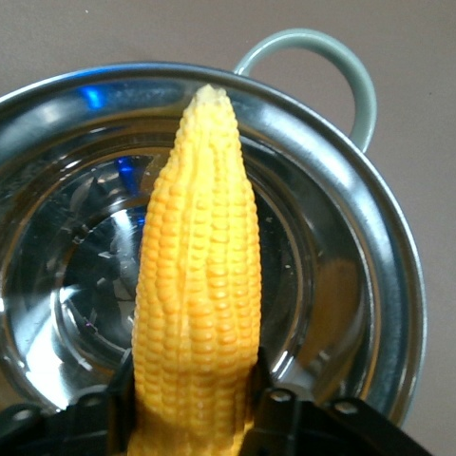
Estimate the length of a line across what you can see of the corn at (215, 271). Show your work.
Real size: about 4.4 cm
Opposite edges: (139, 269), (260, 273)
Apparent size = sqrt((260 - 139)^2 + (273 - 269)^2) = 121 px
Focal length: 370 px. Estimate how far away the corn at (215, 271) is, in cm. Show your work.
Distance from the camera = focal length * real size / apparent size = 370 * 4.4 / 121 = 13.5 cm
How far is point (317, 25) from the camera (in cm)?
27.5
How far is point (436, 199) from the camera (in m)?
0.32
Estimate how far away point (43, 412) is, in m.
0.11
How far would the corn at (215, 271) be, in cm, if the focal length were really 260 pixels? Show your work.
Distance from the camera = focal length * real size / apparent size = 260 * 4.4 / 121 = 9.5 cm
